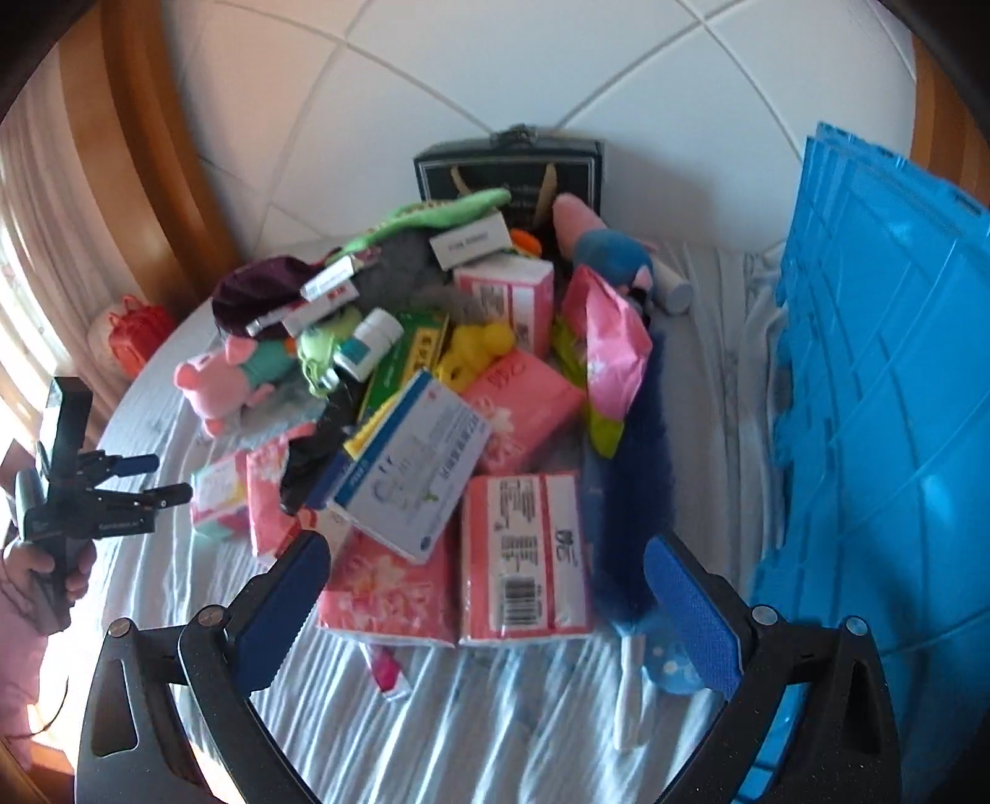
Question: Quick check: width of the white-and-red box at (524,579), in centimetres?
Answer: 7.5 cm

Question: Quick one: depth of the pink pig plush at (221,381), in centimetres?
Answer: 35.5 cm

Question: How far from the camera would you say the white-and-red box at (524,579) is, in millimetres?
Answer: 210 mm

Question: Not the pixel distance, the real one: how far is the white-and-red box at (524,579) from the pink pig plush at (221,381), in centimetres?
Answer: 38.3 cm

